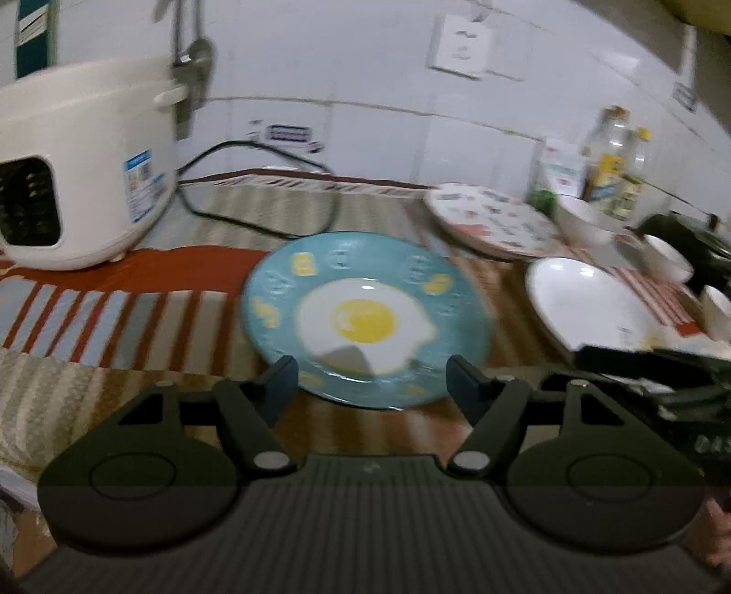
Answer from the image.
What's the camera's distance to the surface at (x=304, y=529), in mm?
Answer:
about 42 mm
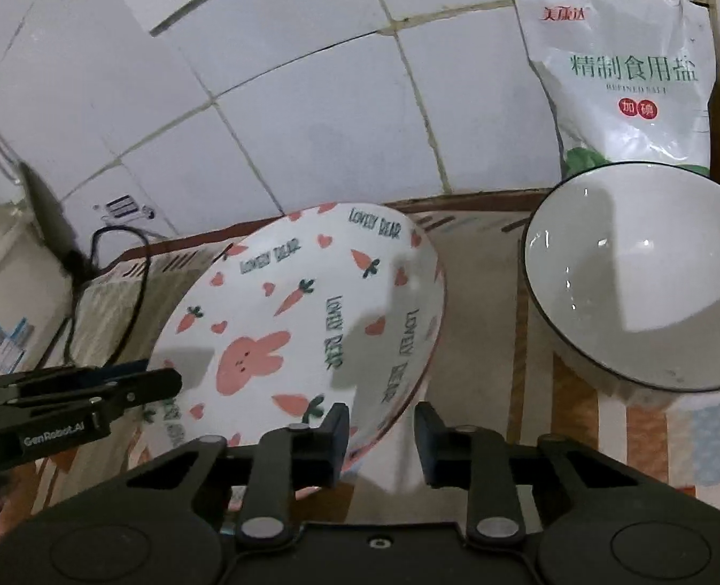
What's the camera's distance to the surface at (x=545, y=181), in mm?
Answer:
about 255 mm
